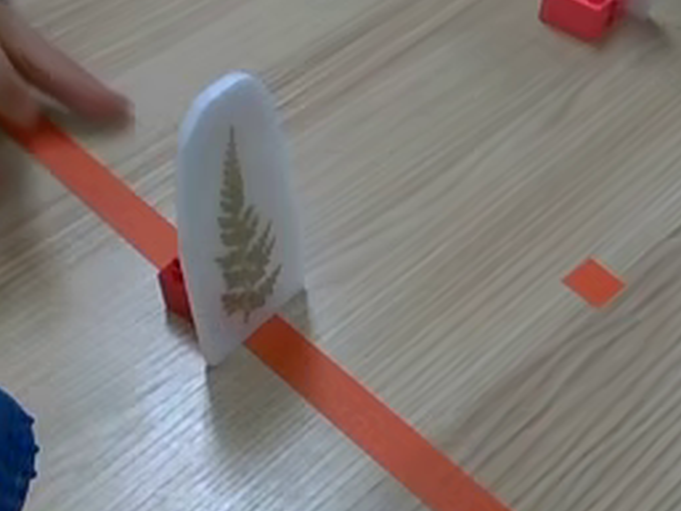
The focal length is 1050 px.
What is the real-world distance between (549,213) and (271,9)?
0.189m

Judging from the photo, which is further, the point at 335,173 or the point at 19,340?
the point at 335,173

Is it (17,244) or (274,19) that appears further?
(274,19)

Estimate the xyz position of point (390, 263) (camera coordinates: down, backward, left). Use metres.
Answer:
(0.004, -0.440, -0.021)

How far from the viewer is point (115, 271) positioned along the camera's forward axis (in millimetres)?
439

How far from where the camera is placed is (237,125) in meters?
0.345

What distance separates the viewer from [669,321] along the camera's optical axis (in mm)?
419

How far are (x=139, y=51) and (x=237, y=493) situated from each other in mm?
253

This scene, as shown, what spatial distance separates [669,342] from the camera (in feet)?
1.352

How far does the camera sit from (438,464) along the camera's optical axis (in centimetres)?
37.8

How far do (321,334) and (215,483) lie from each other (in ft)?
0.252

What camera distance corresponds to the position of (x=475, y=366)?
40.6cm

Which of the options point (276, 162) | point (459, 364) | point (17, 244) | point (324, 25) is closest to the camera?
point (276, 162)

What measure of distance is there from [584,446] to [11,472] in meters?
0.304

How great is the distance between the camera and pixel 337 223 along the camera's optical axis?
45.5cm

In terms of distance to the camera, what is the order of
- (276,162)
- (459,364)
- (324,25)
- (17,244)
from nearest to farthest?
(276,162) → (459,364) → (17,244) → (324,25)

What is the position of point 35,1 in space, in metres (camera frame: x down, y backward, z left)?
(-0.131, -0.557, 0.159)

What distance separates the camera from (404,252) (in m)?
0.444

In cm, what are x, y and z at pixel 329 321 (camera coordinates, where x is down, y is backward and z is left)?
(2.7, -42.0, 0.4)

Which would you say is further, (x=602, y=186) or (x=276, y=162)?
(x=602, y=186)

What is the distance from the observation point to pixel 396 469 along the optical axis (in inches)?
14.81

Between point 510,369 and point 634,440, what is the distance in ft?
0.177

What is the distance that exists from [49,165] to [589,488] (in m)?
0.277
